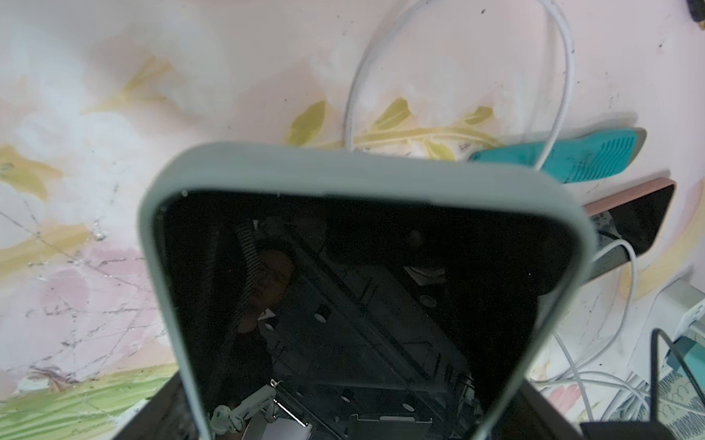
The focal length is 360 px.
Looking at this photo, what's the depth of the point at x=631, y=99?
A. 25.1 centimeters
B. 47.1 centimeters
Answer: A.
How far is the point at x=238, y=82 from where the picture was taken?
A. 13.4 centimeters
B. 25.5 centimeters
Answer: A.
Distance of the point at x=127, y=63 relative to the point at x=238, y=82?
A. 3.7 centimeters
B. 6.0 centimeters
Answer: A.
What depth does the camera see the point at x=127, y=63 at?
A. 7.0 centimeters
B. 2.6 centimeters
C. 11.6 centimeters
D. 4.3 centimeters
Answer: C.
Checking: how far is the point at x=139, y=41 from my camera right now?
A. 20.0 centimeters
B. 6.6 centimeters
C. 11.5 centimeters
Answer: C.
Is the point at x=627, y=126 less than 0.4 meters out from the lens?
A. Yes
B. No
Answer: A.
